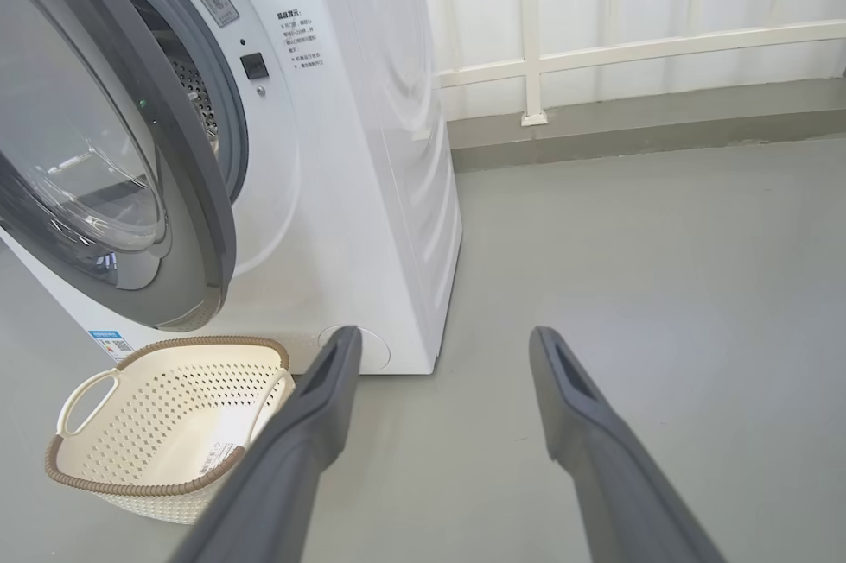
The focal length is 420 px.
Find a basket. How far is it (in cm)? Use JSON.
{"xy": [157, 445], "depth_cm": 63.1}
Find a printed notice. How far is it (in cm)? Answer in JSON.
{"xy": [295, 23], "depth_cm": 36.1}
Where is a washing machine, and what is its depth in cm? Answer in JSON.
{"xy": [173, 110], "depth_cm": 30.1}
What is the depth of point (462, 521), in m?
0.465
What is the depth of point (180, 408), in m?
0.663
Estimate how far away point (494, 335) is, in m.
0.688
